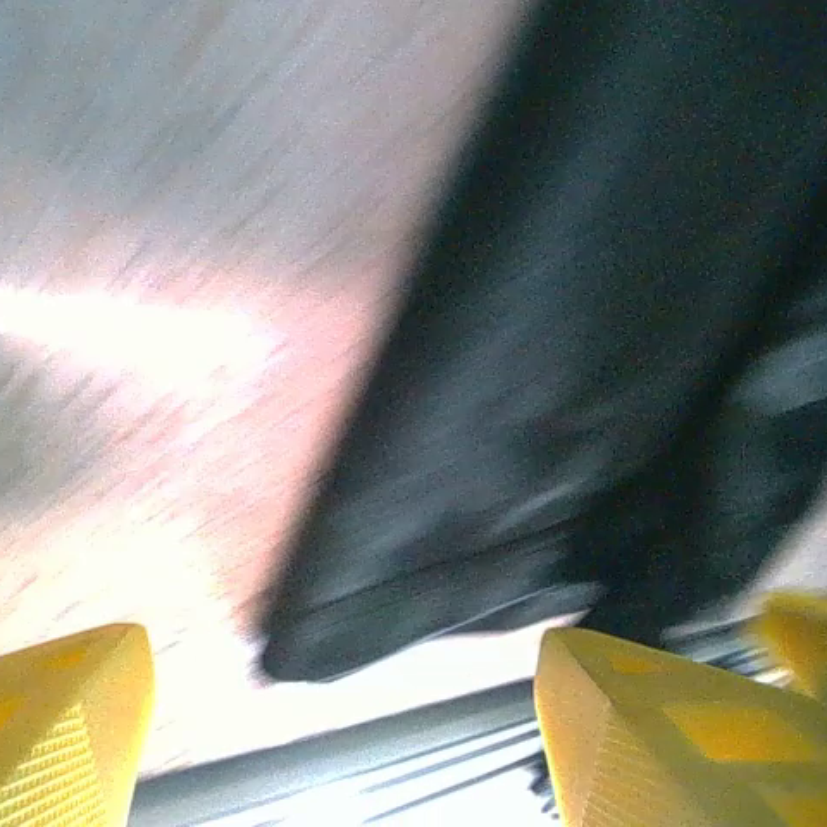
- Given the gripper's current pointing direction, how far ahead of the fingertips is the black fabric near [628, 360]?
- approx. 7.7 centimeters
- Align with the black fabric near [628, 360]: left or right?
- right
